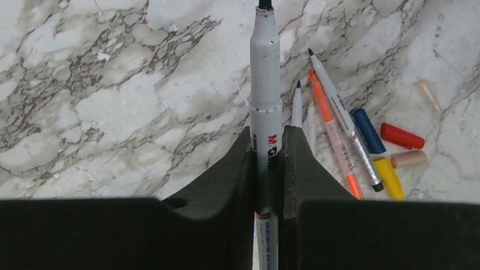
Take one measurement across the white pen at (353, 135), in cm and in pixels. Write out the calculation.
Actual size ≈ 13.4 cm
Endpoints: (309, 49), (381, 190)
Size in the image = √((381 − 309)² + (190 − 49)²) = 158 px
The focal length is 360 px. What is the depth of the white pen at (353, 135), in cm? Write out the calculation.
Distance = focal length × actual size ÷ size in the image = 360 × 13.4 ÷ 158 = 30.5 cm
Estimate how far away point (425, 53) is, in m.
0.337
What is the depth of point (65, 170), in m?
0.258
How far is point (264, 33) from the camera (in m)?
0.104
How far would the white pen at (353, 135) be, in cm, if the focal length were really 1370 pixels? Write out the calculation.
Distance = focal length × actual size ÷ size in the image = 1370 × 13.4 ÷ 158 = 116.2 cm
